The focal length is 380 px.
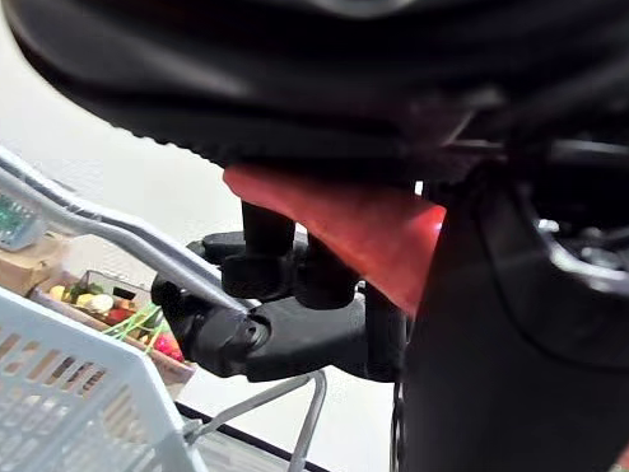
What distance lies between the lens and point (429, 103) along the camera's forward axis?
0.155 feet

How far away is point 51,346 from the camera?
338 mm

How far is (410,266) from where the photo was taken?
0.074 meters

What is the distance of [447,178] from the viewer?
6.9 cm

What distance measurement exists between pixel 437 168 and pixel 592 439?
0.046m

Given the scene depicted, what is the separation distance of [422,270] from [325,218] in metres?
0.025

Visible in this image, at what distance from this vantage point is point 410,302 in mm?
75

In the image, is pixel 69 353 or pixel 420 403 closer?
pixel 420 403

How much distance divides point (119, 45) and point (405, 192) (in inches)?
2.18

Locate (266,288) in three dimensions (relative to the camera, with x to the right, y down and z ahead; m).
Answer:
(-0.017, 0.019, 0.140)

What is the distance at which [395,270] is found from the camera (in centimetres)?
7.6

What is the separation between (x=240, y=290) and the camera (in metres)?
0.143

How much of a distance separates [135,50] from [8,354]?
1.173ft

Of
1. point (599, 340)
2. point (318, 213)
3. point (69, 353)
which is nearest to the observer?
point (599, 340)

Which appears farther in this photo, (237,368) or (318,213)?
(237,368)

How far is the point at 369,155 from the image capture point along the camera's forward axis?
6.2cm

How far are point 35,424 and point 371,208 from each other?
393mm

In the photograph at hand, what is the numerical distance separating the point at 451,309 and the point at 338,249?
3.6 cm

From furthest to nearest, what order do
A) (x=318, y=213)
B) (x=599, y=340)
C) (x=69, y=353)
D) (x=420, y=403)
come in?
(x=69, y=353), (x=318, y=213), (x=420, y=403), (x=599, y=340)

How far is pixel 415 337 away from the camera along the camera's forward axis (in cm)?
6.4

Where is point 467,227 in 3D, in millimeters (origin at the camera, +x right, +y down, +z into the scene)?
(22, -1, 53)

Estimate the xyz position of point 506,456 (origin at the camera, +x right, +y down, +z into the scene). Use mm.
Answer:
(27, 31, 50)

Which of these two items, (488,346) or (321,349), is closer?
(488,346)
